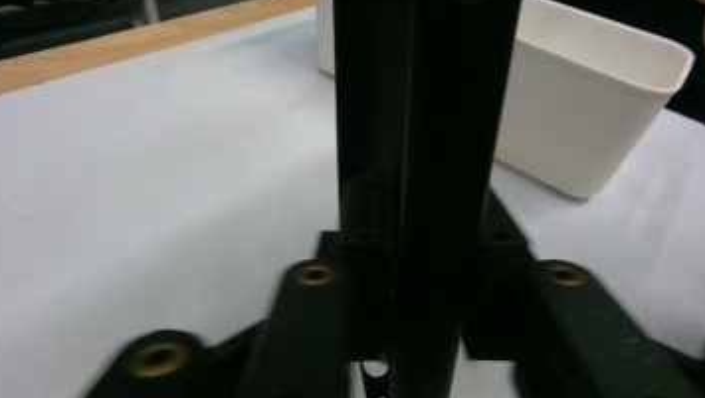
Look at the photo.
the spot at pixel [26, 331] depth (from camera): 20.1 centimeters
the spot at pixel [28, 260] depth (from camera): 22.9 centimeters
the spot at pixel [218, 333] depth (from camera): 20.8 centimeters
the spot at pixel [347, 131] depth (from camera): 13.3 centimeters
the spot at pixel [377, 210] depth (from camera): 9.4 centimeters
the spot at pixel [557, 115] depth (from camera): 27.4 centimeters
dist the spot at pixel [26, 331] to the spot at pixel [557, 115]: 31.2 centimeters
